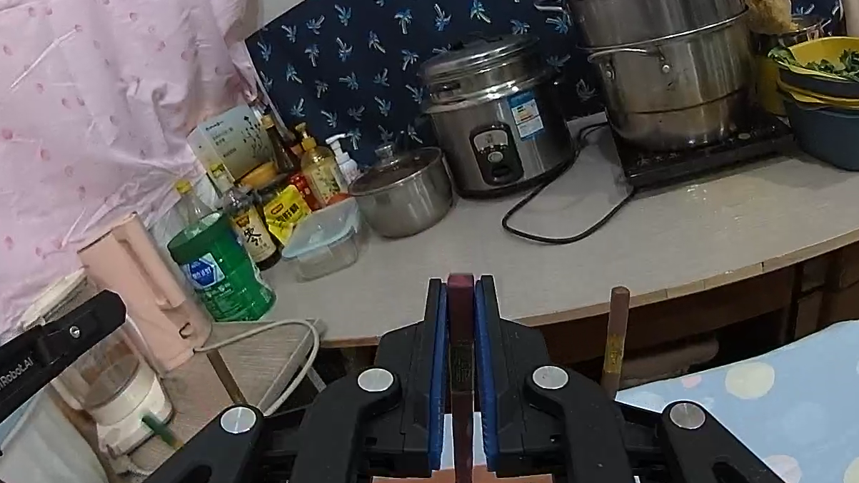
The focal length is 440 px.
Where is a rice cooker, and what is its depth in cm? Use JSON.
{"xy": [491, 92], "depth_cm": 71.8}
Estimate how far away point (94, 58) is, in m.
0.634
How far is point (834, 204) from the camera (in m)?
0.407
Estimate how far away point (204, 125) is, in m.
0.940
